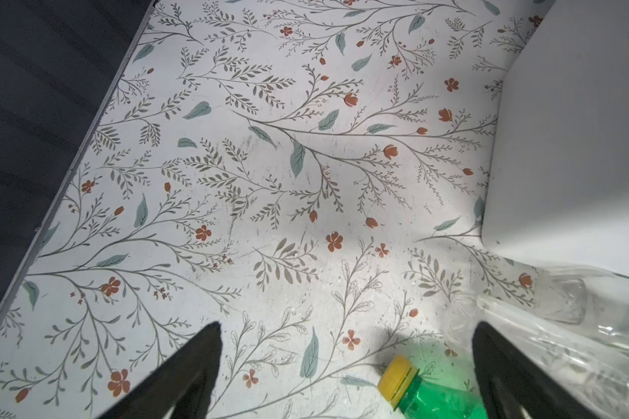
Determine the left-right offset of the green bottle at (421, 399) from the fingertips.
54 mm right
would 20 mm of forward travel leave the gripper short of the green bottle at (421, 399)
yes
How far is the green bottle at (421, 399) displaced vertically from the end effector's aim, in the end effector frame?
111 mm down
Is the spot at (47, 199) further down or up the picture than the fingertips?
up
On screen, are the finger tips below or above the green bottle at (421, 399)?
above
